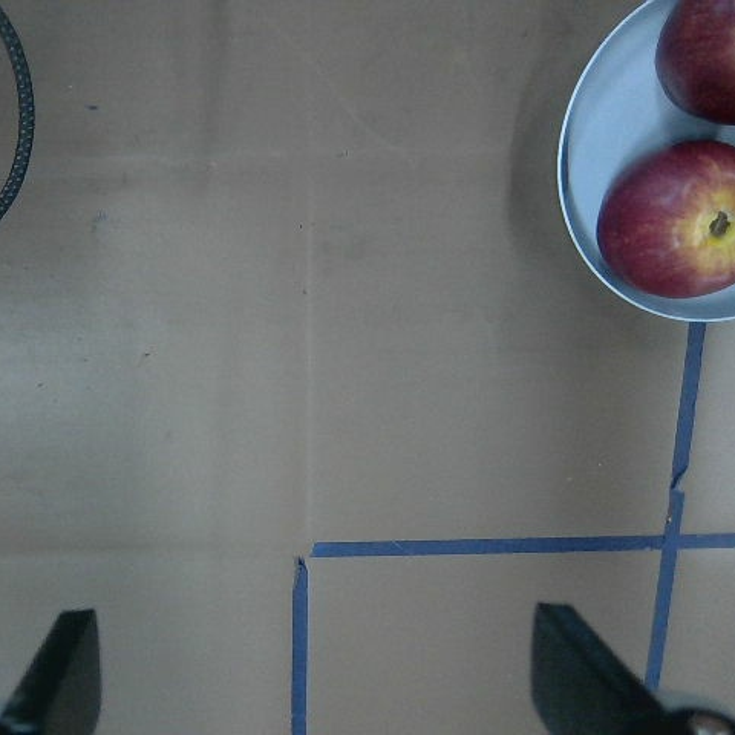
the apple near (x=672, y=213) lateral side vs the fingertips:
right
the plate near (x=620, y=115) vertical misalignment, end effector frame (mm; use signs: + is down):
-175
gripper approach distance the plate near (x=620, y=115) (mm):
244
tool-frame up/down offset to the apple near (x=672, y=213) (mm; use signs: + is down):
-116
